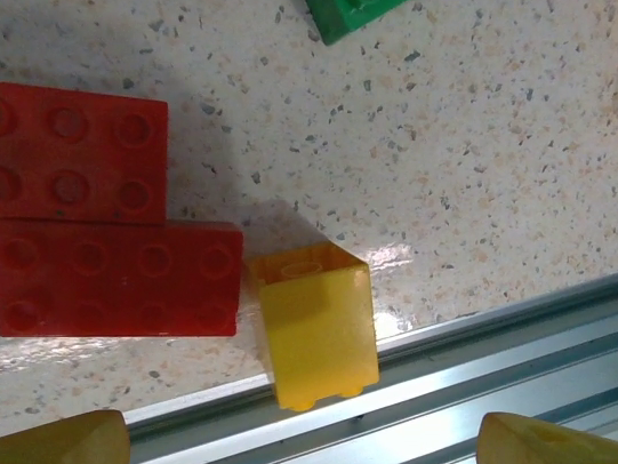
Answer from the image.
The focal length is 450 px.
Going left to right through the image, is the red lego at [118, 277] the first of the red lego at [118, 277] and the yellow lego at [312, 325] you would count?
yes

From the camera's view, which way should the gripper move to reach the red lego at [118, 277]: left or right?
left

